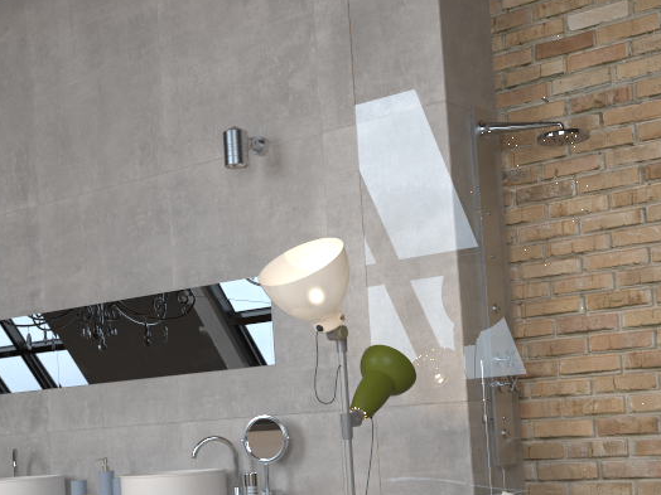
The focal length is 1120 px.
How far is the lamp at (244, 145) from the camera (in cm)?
463.1
